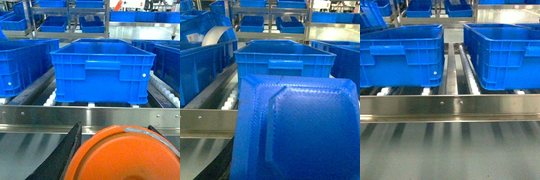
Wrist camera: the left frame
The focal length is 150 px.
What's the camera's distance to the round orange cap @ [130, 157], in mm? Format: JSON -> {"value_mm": 62}
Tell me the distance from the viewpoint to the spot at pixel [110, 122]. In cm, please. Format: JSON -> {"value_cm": 44.2}
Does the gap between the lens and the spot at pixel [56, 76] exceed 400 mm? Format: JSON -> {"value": true}
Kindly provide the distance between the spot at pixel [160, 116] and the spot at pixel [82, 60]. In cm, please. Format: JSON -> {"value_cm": 28.3}
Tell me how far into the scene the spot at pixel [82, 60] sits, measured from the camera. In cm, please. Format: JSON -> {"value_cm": 44.8}
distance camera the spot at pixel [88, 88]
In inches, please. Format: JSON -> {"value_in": 19.2}
